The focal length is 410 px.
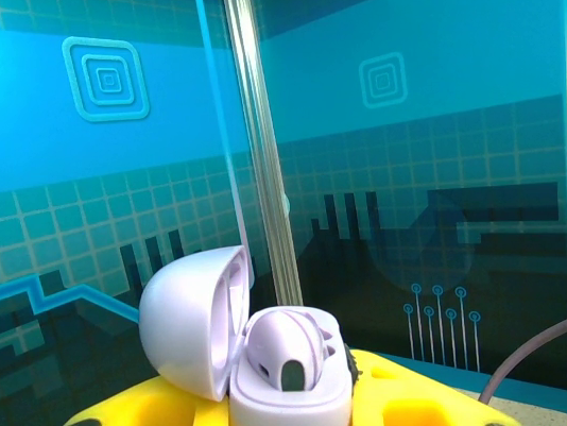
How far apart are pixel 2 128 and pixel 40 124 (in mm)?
44

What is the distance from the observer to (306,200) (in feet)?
2.63

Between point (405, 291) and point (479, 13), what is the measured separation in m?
0.43

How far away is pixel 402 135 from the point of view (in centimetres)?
65.2

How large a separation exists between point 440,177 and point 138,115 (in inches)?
18.55

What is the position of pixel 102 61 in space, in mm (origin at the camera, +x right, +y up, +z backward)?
(-261, 218, -599)

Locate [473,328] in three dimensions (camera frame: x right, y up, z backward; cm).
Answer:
(30.1, -18.4, -64.7)

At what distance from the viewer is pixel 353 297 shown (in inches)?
30.76

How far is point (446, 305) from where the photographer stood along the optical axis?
66.7cm

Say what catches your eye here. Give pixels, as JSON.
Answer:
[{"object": "seated earbud", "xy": [286, 347]}, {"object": "purple charging case", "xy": [291, 407]}]

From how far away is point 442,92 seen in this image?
0.60 meters

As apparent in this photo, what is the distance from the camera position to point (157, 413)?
0.06m

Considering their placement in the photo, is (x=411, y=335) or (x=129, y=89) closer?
(x=129, y=89)

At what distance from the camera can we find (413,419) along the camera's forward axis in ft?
0.20

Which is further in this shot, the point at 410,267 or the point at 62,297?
the point at 410,267

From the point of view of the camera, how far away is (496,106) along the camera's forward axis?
560 millimetres

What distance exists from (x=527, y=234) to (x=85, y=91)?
2.121 ft

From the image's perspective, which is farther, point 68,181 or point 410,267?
point 410,267
